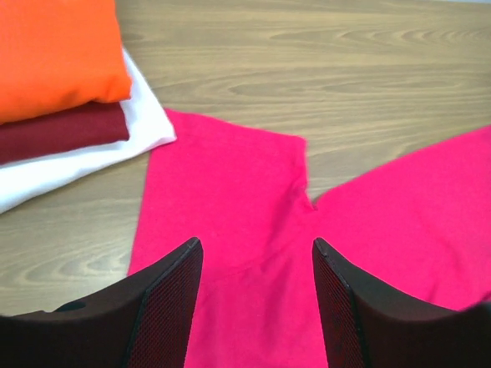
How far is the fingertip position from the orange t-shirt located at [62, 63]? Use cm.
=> 21.3 cm
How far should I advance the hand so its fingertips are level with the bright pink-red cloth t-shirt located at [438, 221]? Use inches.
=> 6.2 in
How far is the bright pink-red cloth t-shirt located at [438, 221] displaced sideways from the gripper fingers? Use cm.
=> right: 21.4 cm
